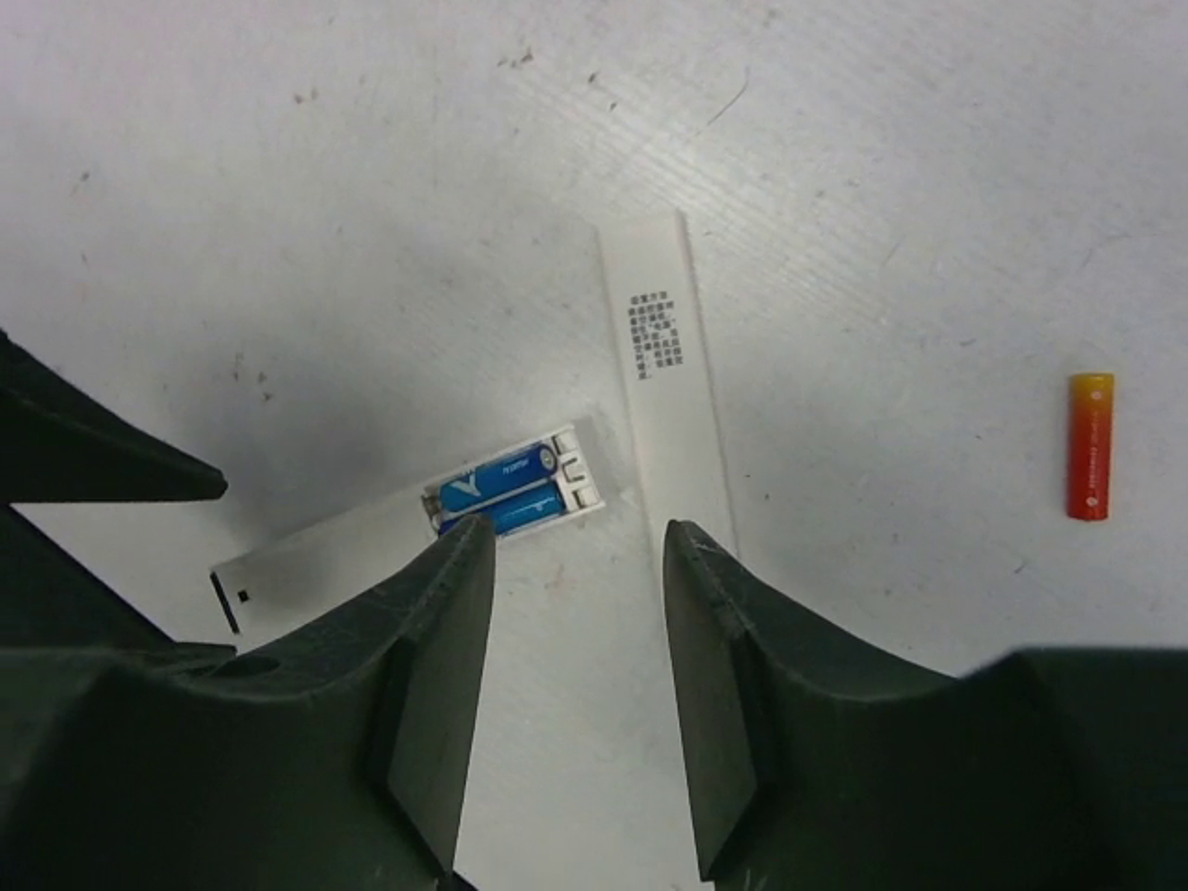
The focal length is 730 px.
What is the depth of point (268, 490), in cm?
28.2
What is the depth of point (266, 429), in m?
0.279
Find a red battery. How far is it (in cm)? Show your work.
Location: (1090, 390)
Endpoints: (1088, 520), (1092, 374)
Span in pixels = sqrt((1092 - 1088)^2 + (520 - 374)^2) = 146 px
Actual span ≈ 4.3 cm
Distance from the camera = focal length * actual span / span in pixels = 730 * 4.3 / 146 = 21.5 cm
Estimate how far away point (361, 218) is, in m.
0.259
